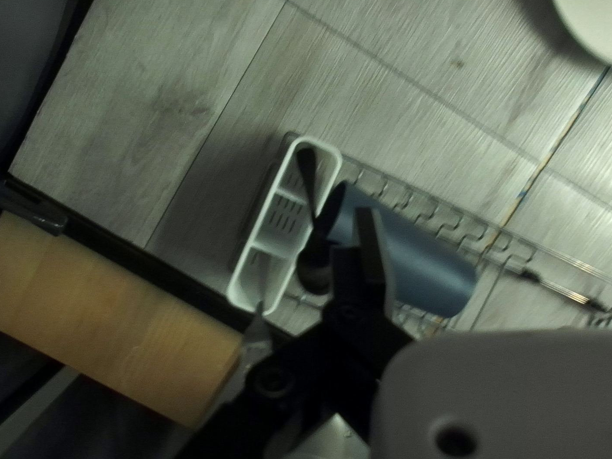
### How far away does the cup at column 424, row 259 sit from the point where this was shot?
approx. 414 mm

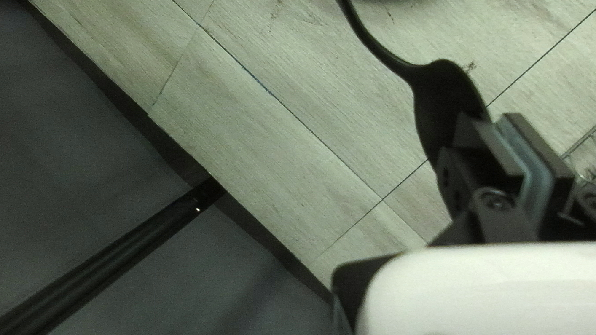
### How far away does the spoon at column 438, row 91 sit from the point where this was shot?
approx. 165 mm

